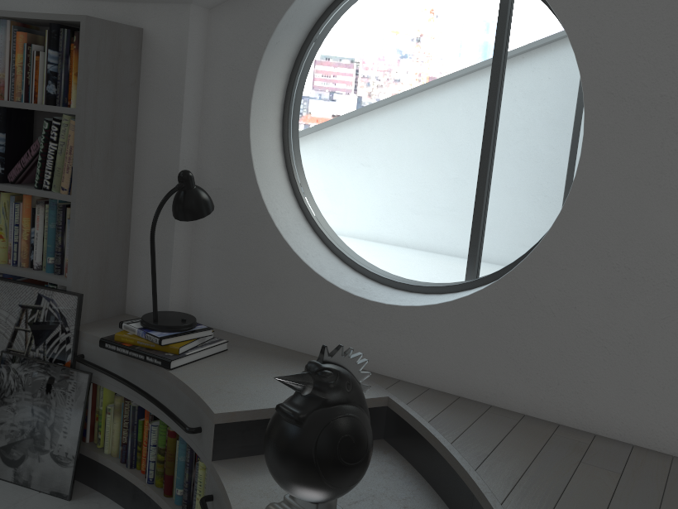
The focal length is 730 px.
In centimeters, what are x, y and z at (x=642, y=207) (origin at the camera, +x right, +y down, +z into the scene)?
(105, -16, 252)

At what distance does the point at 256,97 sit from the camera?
3.30 meters

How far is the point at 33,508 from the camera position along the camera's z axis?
3131 mm

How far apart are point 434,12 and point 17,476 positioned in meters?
32.8

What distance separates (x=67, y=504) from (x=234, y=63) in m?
2.04

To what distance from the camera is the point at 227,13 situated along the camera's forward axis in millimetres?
3287

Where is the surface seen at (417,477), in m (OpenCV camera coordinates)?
(0.27, 0.78, 2.60)

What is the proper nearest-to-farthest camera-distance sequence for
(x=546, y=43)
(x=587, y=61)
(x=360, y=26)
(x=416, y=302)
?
(x=587, y=61) < (x=416, y=302) < (x=360, y=26) < (x=546, y=43)

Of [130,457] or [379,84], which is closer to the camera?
[130,457]

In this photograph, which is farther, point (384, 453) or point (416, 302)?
point (416, 302)

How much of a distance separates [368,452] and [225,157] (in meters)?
1.72

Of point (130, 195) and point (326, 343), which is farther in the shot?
point (130, 195)

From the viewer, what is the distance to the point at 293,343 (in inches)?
130

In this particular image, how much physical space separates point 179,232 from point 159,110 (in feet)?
1.87

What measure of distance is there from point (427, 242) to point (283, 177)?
20.0 meters

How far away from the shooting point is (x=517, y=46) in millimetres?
48770

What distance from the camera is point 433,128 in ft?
75.5

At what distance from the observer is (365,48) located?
33.6 m

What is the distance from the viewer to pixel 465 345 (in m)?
2.90

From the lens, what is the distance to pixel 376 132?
23349mm

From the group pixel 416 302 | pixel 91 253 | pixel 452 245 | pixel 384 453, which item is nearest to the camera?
pixel 384 453

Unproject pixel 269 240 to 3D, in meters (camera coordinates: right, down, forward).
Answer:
(-0.31, -0.06, 3.30)

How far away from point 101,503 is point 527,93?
125 ft
